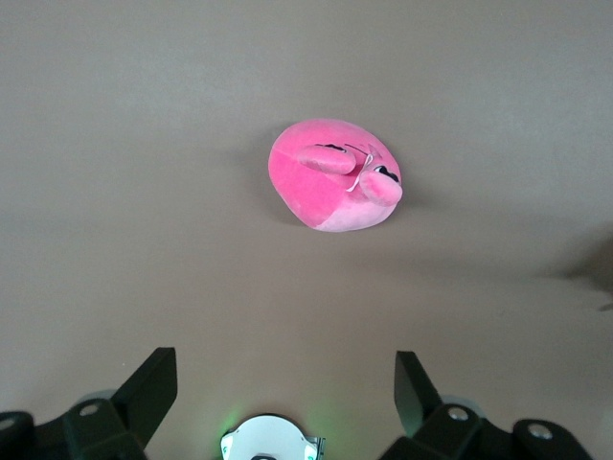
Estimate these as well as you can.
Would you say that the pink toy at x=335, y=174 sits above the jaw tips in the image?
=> yes
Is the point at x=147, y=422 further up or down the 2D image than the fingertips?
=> down
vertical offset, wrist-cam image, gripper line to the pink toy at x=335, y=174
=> up: 4.2 inches
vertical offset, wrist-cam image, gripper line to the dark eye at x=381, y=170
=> up: 4.4 inches
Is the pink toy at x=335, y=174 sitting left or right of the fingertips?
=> right
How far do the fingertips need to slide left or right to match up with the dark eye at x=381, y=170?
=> right: 3.6 inches
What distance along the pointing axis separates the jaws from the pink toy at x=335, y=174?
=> roughly 10.8 inches
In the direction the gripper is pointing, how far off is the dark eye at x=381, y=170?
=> roughly 10.4 inches
